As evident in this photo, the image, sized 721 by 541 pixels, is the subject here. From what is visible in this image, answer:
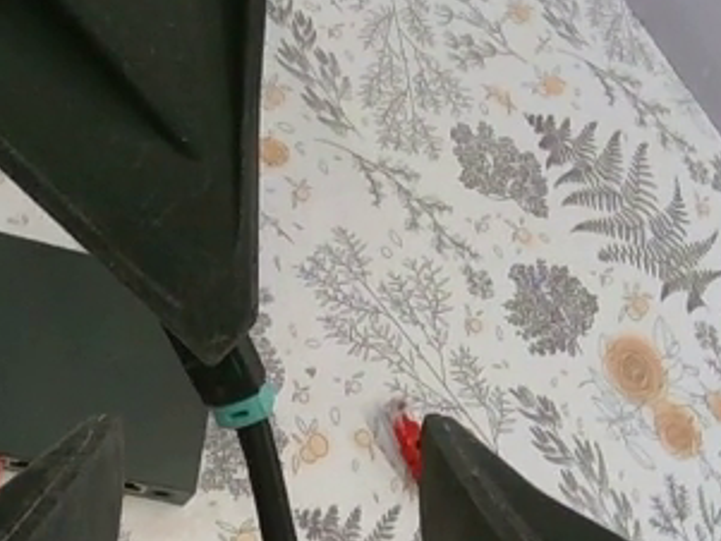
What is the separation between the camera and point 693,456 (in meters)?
0.532

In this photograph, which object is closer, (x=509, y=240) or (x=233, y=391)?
(x=233, y=391)

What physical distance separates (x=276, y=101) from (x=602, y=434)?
0.256m

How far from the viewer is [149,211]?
5.90 inches

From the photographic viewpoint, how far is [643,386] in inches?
21.26

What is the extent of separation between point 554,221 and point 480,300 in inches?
3.21

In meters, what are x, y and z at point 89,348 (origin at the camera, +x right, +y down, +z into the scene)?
(-0.118, 0.034, 0.401)

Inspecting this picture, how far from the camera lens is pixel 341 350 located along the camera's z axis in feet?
1.565

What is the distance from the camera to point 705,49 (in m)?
0.676

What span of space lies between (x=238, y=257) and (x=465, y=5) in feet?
1.654

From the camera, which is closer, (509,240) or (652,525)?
(652,525)

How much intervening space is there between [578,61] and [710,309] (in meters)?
0.184

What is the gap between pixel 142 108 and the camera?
14.5 cm

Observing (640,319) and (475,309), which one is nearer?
(475,309)

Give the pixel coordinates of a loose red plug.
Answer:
[410, 439]

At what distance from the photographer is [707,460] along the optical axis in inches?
21.03

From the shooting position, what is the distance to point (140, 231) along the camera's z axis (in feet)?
0.492

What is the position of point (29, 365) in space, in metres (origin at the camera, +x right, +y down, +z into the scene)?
(-0.140, 0.040, 0.388)
